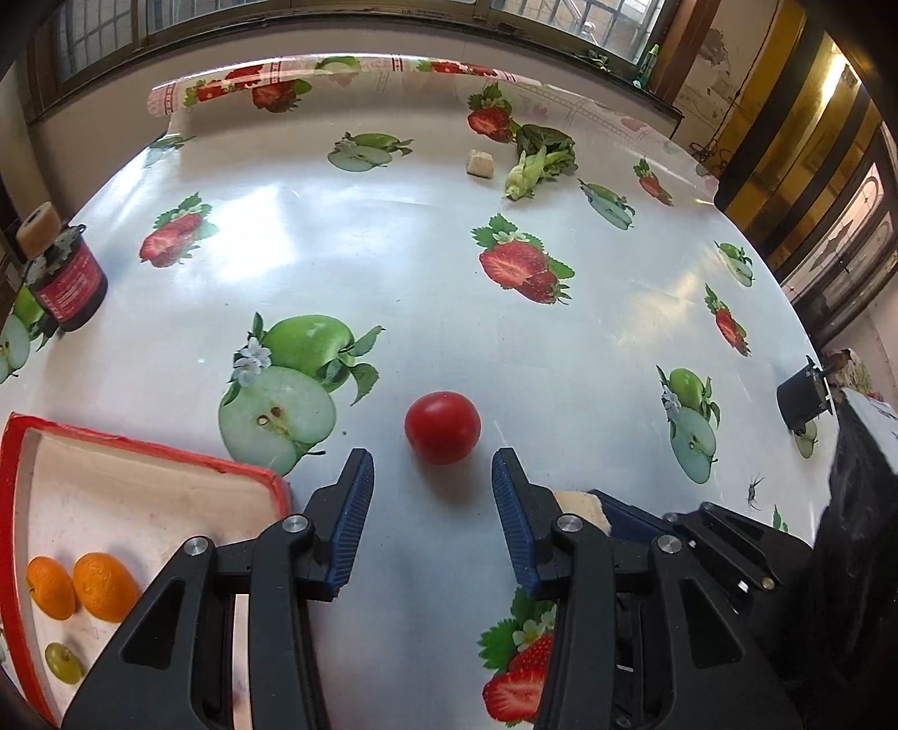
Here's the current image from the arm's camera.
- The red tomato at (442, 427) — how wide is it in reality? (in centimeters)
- 3.2 centimeters
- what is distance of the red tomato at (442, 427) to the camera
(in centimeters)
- 14.0 centimeters
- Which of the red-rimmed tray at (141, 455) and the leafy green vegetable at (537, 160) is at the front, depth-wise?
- The red-rimmed tray
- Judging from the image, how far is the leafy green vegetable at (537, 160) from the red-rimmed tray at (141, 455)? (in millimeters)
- 379 millimeters
